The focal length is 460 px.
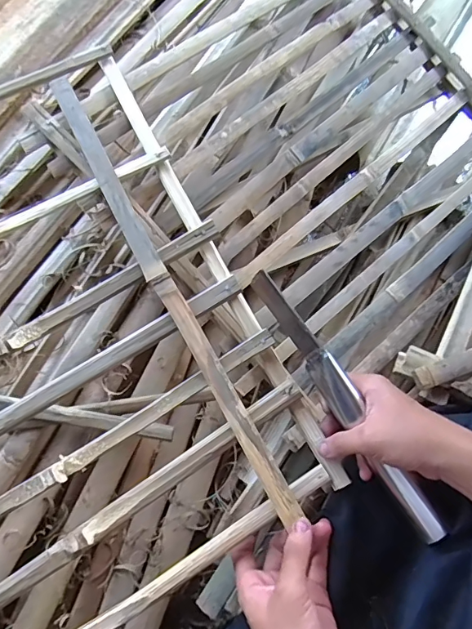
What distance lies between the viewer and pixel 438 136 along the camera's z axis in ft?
2.008

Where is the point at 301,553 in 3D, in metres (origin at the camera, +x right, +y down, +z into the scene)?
(0.050, 0.181, 0.348)

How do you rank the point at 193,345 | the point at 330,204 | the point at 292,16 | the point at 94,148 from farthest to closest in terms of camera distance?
the point at 292,16 → the point at 330,204 → the point at 94,148 → the point at 193,345

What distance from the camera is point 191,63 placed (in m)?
0.591

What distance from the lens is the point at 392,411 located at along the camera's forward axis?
14.68 inches

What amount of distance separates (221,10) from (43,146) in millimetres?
322

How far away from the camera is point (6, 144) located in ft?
1.757

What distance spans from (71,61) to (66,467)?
1.407 feet

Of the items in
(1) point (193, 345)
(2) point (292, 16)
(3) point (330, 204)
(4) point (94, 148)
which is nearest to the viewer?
(1) point (193, 345)

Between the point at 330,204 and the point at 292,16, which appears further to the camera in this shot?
the point at 292,16

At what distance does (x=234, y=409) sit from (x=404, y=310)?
0.255 metres

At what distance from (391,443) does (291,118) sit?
39.7cm

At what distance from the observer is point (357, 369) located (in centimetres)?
50.3

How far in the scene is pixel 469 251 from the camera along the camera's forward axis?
1.915 feet

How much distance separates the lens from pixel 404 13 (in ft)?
2.054

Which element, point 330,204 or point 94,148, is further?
point 330,204

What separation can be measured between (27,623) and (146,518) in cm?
13.5

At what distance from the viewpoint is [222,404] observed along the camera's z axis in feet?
1.325

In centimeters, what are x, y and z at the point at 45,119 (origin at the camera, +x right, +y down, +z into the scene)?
(-20.4, -20.8, 49.2)

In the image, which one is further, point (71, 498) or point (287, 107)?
point (287, 107)

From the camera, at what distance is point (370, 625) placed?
39.9 cm

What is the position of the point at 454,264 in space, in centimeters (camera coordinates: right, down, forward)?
(27.2, -6.3, 57.4)

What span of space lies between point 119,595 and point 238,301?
0.313m
